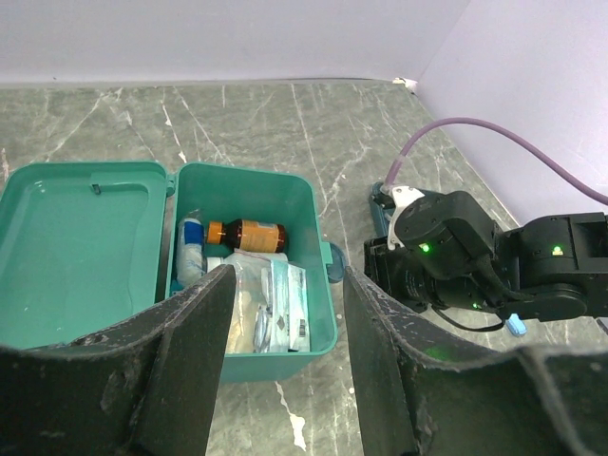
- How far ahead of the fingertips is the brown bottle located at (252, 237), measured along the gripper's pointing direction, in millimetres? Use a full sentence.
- The along-axis distance from the fingertips to the brown bottle located at (252, 237) works out to 219 millimetres.
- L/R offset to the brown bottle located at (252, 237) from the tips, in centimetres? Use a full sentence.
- The side-to-side move that centers the gripper on the brown bottle located at (252, 237) is 6.9 centimetres left.
